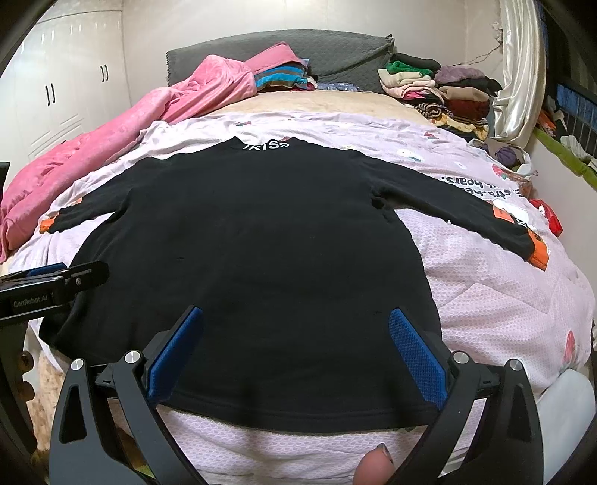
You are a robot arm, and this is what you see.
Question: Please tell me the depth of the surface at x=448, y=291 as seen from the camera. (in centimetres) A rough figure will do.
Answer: Looks like 19 centimetres.

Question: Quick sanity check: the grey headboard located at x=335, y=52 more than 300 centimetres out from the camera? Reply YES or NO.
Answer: NO

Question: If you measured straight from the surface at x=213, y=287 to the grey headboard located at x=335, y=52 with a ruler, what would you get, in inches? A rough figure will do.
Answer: Just about 86 inches.

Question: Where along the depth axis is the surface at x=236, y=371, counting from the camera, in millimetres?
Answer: I'd say 132 millimetres.

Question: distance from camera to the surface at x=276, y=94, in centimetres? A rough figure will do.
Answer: I'd say 127 centimetres.

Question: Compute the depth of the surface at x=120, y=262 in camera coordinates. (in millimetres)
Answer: Close to 189 millimetres.

